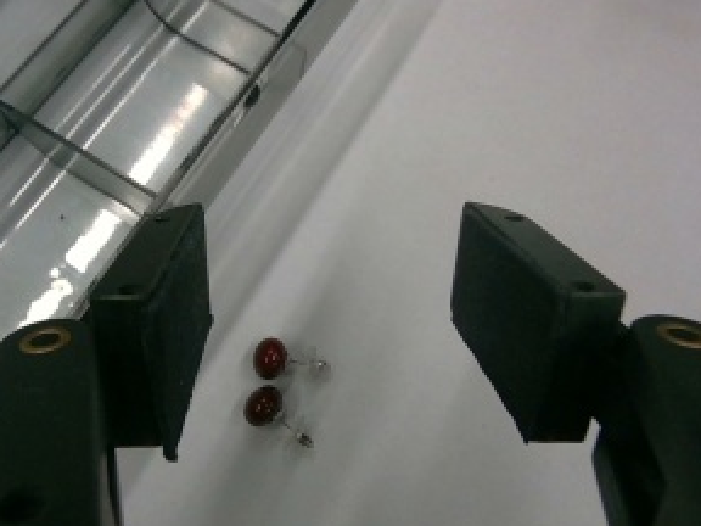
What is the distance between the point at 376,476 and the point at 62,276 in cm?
10.5

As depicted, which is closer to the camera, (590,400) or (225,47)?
(590,400)

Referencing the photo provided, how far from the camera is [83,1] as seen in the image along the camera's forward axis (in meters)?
0.16

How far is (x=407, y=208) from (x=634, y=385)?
4.24 inches

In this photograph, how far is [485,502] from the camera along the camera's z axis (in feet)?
0.48

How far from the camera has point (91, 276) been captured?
14.5cm

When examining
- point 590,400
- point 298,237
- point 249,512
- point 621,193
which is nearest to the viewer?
point 590,400

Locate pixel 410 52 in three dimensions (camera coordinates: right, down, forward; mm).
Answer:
(20, -74, 188)

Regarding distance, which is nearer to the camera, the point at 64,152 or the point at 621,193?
the point at 64,152

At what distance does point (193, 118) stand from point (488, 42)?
10.8 cm

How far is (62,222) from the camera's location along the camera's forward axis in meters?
0.15

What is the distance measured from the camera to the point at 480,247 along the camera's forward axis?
0.09 m

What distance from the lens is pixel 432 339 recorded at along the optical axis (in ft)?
0.52

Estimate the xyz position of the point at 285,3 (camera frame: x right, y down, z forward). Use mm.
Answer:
(-23, -91, 185)

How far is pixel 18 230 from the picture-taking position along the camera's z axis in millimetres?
145

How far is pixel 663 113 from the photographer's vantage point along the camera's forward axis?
0.20m

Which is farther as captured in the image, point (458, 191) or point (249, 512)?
point (458, 191)

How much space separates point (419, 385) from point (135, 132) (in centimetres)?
11.6

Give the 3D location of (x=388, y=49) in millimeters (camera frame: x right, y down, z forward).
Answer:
(13, -74, 187)

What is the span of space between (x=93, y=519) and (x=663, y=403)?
0.06 metres

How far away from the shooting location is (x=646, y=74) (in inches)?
7.88

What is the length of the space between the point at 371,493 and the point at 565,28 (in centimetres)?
17.5

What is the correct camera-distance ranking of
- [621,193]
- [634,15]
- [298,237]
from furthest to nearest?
[634,15], [621,193], [298,237]
